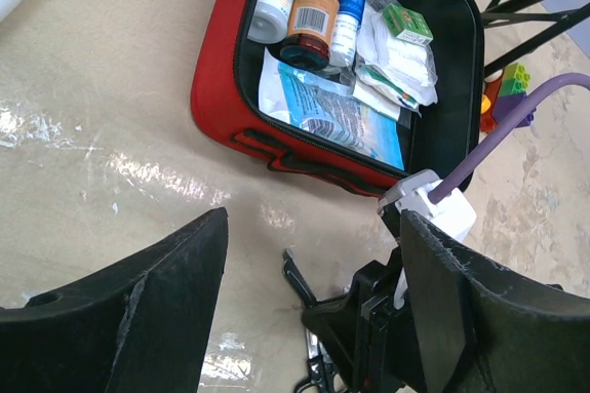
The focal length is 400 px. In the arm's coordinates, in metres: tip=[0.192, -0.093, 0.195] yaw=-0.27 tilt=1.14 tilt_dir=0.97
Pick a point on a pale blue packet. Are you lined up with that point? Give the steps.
Pale blue packet: at (318, 106)
Where the gripper would land, going straight down: (175, 225)
Offset right in the image ≈ 0.102 m
Offset up in the image ≈ 0.102 m
Image right, in the arm's axes = (cos(yaw), sin(yaw)) = (cos(-0.27), sin(-0.27)) = (0.964, -0.267)
Image up, in the arm's axes = (-sin(yaw), cos(yaw)) = (0.267, 0.964)
Move = offset right · image right + offset up · image up = 0.102 · (0.964, -0.267) + 0.102 · (0.267, 0.964) = (0.126, 0.071) m
Goal = tip + move = (0.192, -0.093) + (0.126, 0.071) = (0.318, -0.022) m
Length of the move = √(0.126² + 0.071²) = 0.145 m
Lined up (within 0.02 m)? 0.145 ≥ 0.02, so no
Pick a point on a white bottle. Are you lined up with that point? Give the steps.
White bottle: at (272, 11)
Where the gripper would land, going straight down: (175, 225)
Offset right in the image ≈ 0.046 m
Offset up in the image ≈ 0.164 m
Image right, in the arm's axes = (cos(yaw), sin(yaw)) = (cos(-0.27), sin(-0.27)) = (0.964, -0.267)
Image up, in the arm's axes = (-sin(yaw), cos(yaw)) = (0.267, 0.964)
Move = offset right · image right + offset up · image up = 0.046 · (0.964, -0.267) + 0.164 · (0.267, 0.964) = (0.088, 0.146) m
Goal = tip + move = (0.192, -0.093) + (0.088, 0.146) = (0.280, 0.053) m
Length of the move = √(0.088² + 0.146²) = 0.170 m
Lined up (within 0.02 m)? 0.170 ≥ 0.02, so no
